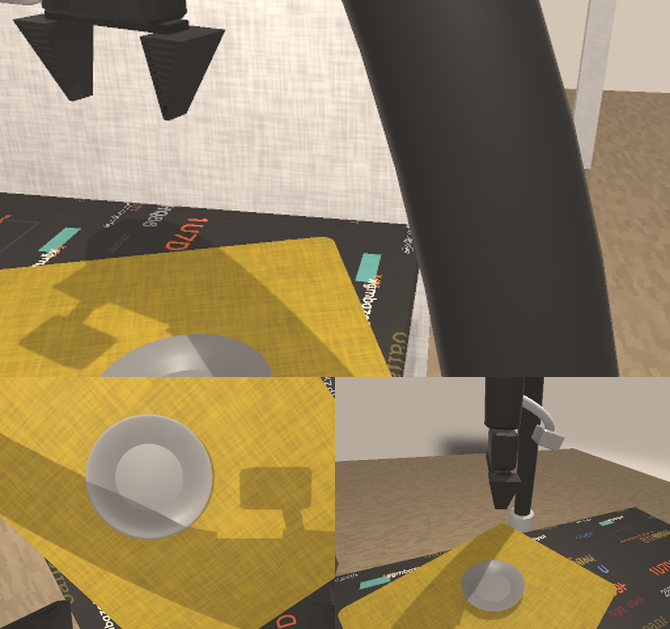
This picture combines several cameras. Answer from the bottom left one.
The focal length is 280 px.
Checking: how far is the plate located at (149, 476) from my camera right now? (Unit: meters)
0.331
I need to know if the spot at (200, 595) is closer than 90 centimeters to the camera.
yep
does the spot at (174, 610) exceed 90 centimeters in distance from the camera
nope
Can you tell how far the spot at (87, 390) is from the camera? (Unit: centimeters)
30.6
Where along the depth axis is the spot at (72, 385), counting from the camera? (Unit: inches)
12.0
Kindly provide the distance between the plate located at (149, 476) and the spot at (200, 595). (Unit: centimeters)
17.7
